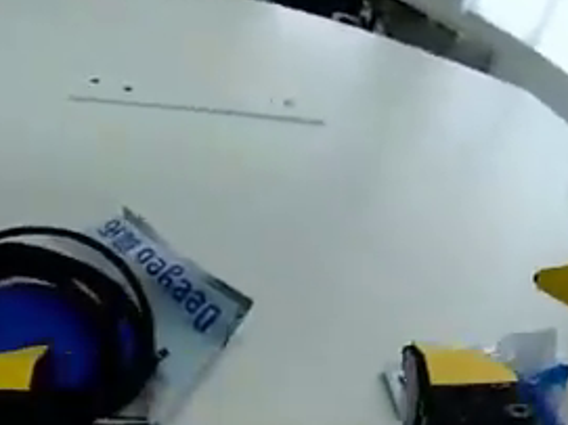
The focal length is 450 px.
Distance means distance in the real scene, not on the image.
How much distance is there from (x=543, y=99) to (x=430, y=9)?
1067 mm

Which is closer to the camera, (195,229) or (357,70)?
(195,229)

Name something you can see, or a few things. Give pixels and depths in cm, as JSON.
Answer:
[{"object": "black-and-blue headphones", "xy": [40, 321], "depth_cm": 18.2}, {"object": "blue-and-white printed bag", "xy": [177, 292], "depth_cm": 22.8}]

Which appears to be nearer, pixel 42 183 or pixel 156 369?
pixel 156 369

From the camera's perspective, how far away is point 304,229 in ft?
1.137

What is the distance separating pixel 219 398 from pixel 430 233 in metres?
0.279

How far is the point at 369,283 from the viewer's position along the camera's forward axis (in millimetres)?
325

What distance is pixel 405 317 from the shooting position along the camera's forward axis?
31.0 centimetres

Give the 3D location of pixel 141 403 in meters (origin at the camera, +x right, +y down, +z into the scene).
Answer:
(-0.060, 0.087, 0.178)

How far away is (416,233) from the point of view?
1.336 feet

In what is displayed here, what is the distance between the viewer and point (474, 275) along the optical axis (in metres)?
0.390

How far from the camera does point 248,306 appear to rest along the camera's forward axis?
9.07 inches

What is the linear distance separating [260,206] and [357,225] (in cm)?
8.9

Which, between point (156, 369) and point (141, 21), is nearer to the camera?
point (156, 369)

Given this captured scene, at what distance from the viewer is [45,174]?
27.8 cm

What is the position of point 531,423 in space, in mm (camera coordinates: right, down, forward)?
(54, 45, 76)

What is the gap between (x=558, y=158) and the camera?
946 mm

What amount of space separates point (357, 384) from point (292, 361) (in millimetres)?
43
